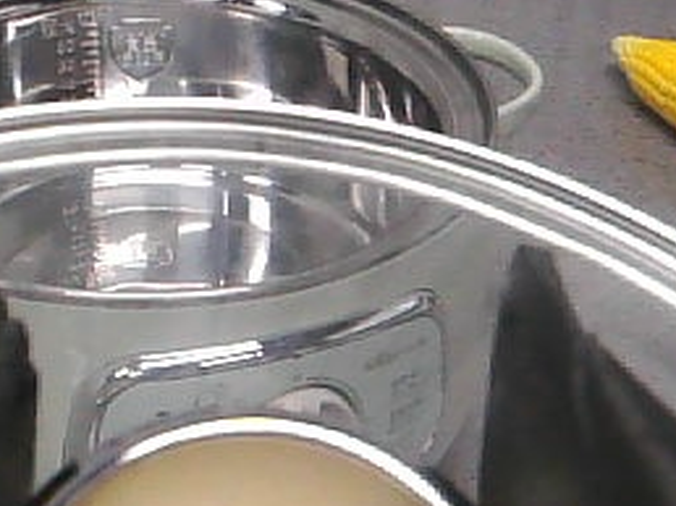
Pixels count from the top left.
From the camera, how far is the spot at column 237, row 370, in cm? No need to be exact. 36 cm
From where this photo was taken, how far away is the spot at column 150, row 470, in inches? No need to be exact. 4 in
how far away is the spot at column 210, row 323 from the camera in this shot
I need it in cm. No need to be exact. 35 cm
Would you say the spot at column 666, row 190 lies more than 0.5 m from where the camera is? yep
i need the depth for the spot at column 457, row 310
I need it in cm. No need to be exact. 38 cm
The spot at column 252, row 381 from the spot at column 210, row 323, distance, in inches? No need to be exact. 1 in
